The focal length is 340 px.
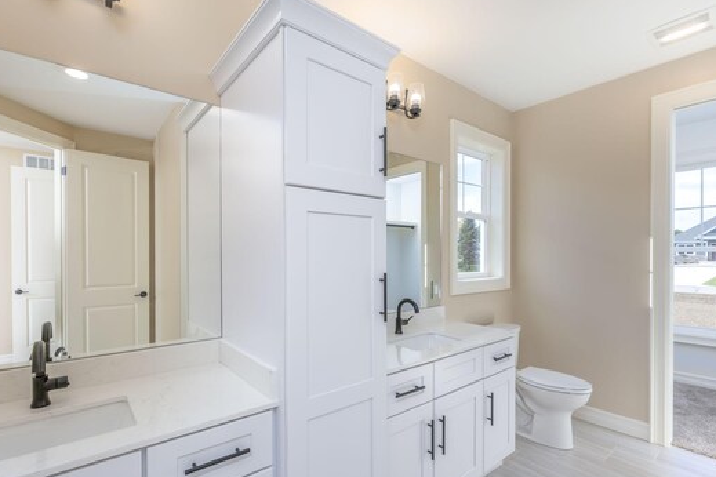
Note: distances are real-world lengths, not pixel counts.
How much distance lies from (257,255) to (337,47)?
827mm

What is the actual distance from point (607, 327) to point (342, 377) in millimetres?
2536

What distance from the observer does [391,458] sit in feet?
4.88

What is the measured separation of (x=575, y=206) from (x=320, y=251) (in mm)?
2657

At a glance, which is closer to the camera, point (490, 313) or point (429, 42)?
point (429, 42)

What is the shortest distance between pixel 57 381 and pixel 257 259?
76cm

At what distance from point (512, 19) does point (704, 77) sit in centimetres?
144

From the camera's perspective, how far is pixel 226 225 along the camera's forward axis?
1522 mm

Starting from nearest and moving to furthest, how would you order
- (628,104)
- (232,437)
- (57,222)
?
(232,437), (57,222), (628,104)

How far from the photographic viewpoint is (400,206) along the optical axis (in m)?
2.39

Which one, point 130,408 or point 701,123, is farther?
point 701,123

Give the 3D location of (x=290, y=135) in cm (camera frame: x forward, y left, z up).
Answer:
(116, 23, 34)

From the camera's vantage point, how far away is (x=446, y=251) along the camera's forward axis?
267 centimetres

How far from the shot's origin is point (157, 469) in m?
0.87

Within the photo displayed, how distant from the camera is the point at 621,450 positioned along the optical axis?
7.97 feet

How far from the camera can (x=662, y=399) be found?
8.21 feet

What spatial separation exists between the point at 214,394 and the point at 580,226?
302 centimetres

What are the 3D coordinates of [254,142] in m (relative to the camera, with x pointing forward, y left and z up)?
(1.33, 0.41, 0.37)

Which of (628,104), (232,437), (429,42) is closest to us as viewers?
(232,437)

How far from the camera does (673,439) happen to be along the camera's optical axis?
2556 millimetres

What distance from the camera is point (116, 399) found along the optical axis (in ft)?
3.72

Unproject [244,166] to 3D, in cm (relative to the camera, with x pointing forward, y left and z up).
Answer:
(139, 47, 29)

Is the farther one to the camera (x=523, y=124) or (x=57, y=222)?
(x=523, y=124)
